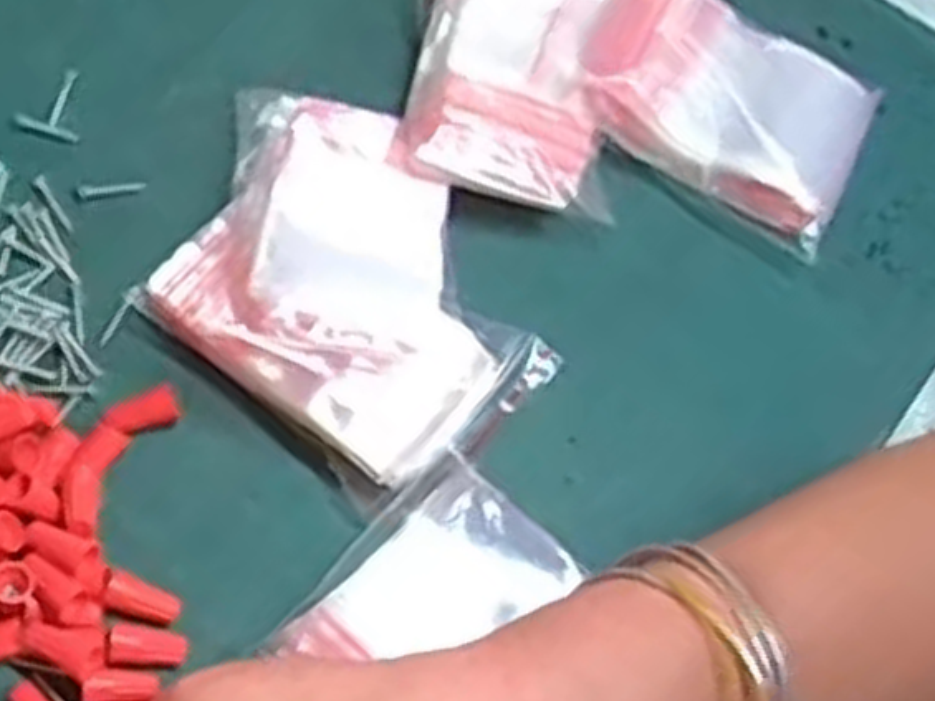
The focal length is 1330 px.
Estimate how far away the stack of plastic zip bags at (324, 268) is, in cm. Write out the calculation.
Edges: (237, 110), (559, 363)
Real size ≈ 12.4 cm
Size in the image = sqrt((559 - 237)^2 + (363 - 110)^2) = 410 px
Depth = focal length * real size / size in the image = 1330 * 12.4 / 410 = 40.2 cm
